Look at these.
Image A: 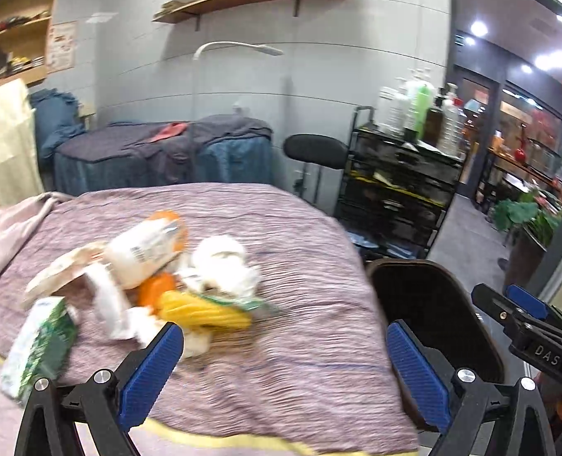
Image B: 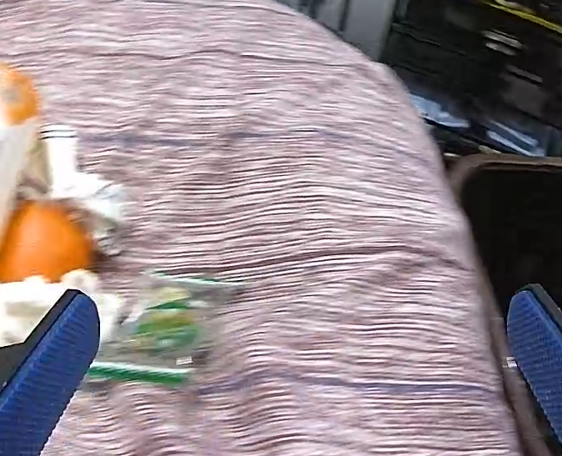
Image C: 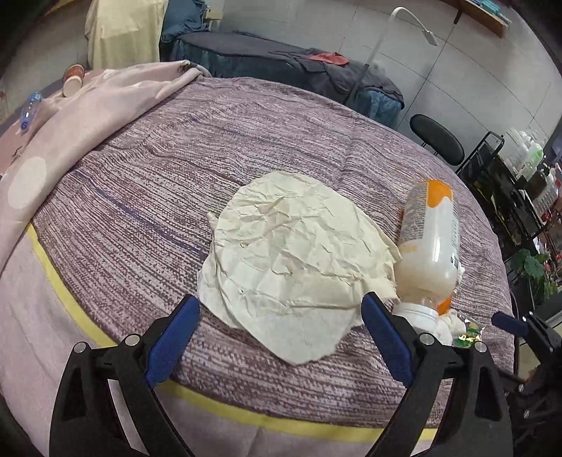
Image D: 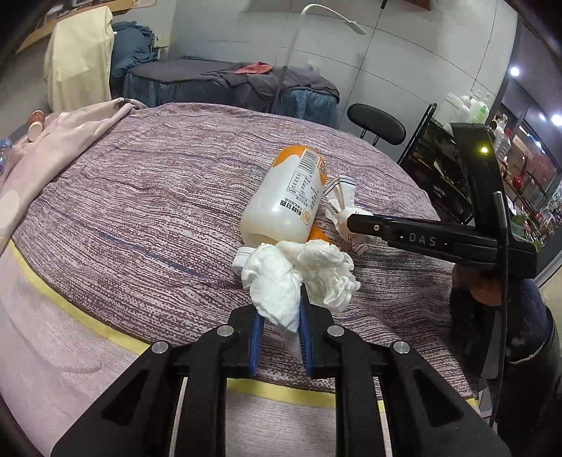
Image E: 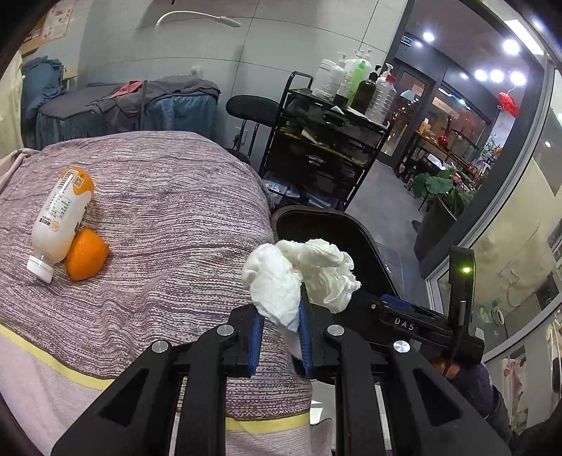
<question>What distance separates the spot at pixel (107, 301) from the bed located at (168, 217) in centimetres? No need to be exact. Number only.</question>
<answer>12</answer>
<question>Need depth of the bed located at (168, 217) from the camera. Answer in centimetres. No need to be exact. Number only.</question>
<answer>23</answer>
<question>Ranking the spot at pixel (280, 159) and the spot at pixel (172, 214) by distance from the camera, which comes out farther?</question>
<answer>spot at pixel (280, 159)</answer>
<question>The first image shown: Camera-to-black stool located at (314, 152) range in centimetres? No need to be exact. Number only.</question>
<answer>105</answer>
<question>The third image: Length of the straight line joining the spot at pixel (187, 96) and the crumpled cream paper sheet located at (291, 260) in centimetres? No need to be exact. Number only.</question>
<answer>37</answer>
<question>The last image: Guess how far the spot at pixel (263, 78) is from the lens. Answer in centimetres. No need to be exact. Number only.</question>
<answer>94</answer>
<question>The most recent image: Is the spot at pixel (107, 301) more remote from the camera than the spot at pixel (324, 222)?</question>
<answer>nope</answer>
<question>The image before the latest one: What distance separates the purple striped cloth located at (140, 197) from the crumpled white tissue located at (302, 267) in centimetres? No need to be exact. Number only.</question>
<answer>20</answer>
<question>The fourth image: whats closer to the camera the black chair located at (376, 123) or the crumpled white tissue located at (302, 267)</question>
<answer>crumpled white tissue</answer>
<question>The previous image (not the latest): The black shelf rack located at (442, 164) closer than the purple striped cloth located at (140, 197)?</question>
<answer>nope</answer>
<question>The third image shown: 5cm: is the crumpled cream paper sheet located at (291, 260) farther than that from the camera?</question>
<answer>yep</answer>
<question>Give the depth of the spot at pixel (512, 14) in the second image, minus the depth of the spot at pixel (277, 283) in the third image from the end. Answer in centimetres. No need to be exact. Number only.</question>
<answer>51</answer>
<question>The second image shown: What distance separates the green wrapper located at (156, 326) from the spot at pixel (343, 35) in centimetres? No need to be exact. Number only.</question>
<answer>103</answer>
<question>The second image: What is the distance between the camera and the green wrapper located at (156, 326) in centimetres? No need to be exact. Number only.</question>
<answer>23</answer>
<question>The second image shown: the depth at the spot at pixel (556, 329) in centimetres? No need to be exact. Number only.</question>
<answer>9</answer>
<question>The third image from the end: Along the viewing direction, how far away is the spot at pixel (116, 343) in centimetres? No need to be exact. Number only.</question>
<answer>8</answer>
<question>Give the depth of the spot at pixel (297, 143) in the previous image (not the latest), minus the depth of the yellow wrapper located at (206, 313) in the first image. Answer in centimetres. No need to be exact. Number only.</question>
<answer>10</answer>
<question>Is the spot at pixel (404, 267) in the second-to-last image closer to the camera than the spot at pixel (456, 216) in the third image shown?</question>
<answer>nope</answer>
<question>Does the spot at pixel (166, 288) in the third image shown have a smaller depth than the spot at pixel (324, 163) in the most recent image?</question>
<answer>yep</answer>
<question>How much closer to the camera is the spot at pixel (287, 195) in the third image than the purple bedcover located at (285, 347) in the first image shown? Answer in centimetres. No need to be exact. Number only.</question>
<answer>7</answer>
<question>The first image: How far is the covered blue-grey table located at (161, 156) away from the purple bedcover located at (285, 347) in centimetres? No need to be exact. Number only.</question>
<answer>79</answer>
